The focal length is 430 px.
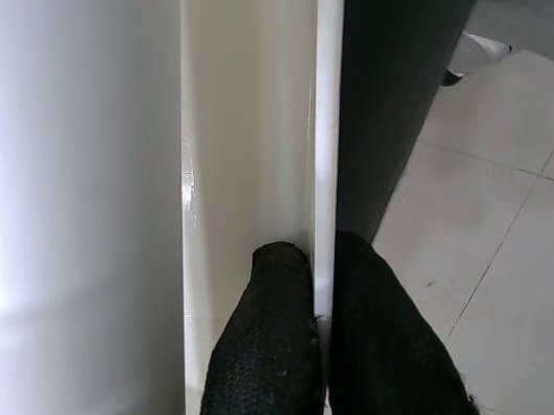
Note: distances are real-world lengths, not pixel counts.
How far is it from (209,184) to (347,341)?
0.230 ft

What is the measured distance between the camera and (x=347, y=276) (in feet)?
0.25

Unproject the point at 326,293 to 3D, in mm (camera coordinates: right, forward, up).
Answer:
(9, 75, -15)

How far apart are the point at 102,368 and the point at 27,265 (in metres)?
0.02

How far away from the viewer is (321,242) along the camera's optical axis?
79mm

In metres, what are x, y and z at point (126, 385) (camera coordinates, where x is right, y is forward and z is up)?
(-0.025, 0.071, -0.030)

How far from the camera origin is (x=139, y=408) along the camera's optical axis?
0.07 meters

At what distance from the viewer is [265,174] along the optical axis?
0.357 ft

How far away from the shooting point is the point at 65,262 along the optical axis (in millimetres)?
67

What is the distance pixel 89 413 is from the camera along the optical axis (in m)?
0.07

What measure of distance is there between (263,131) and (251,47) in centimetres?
2.2

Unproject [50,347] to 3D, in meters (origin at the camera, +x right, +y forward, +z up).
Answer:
(-0.038, 0.072, -0.024)

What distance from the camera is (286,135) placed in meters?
0.10

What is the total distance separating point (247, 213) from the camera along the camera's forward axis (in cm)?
11.5

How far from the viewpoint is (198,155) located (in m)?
0.12
